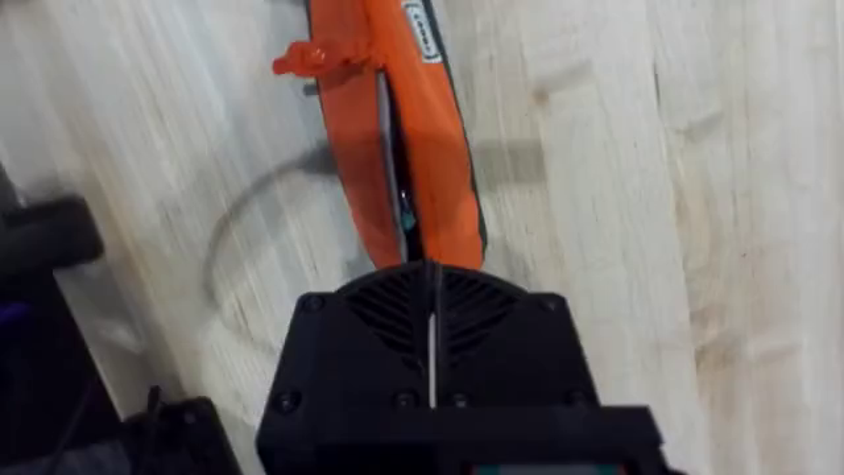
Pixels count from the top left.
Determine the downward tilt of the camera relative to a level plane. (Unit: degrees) 76
